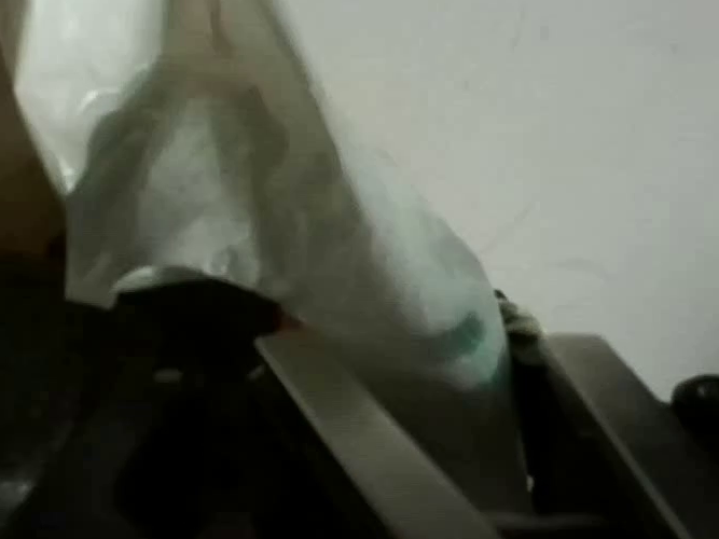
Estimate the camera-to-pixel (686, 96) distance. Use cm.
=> 21.0
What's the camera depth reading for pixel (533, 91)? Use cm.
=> 21.3
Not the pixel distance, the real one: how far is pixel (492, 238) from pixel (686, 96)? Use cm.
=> 6.1
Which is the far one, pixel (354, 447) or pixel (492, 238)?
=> pixel (492, 238)
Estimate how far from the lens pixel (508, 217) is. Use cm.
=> 21.4
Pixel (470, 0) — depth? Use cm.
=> 21.4
